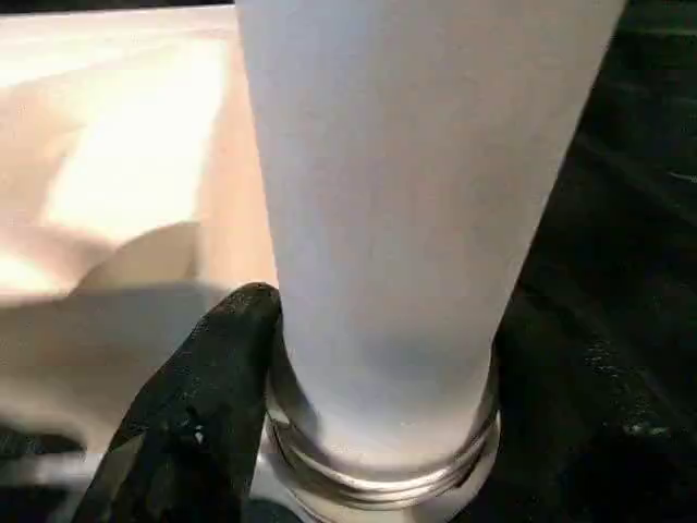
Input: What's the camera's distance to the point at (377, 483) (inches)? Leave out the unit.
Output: 3.3
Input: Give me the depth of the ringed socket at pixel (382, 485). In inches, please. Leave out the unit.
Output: 3.3
